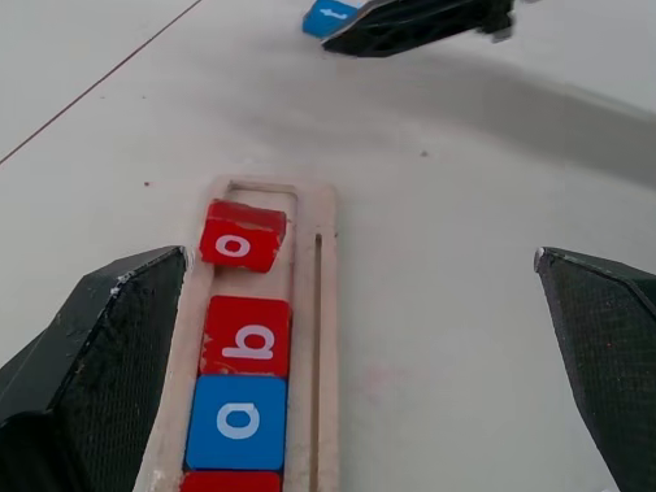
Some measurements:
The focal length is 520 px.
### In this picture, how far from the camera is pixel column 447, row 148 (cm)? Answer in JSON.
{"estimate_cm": 26.6}

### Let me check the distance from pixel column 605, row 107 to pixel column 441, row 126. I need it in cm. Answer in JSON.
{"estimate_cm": 11.2}

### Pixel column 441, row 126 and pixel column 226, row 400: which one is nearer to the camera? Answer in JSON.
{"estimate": "pixel column 226, row 400"}

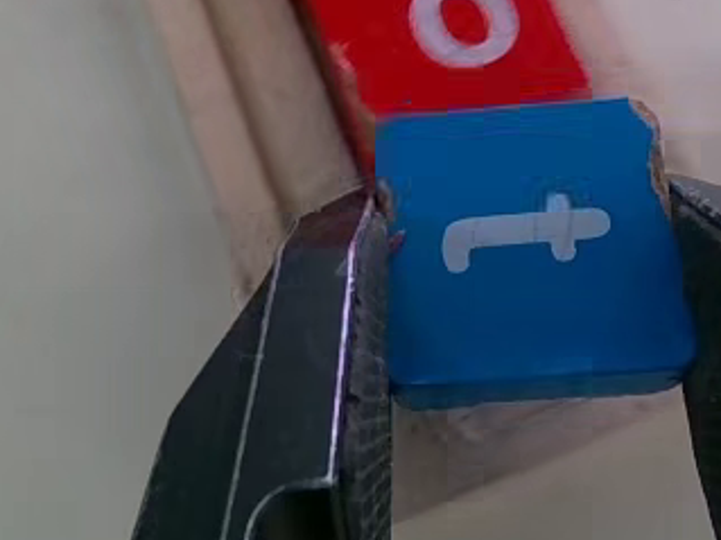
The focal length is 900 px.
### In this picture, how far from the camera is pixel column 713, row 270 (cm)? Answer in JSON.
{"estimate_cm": 7.8}

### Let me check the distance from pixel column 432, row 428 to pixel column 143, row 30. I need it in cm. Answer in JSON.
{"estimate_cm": 6.7}

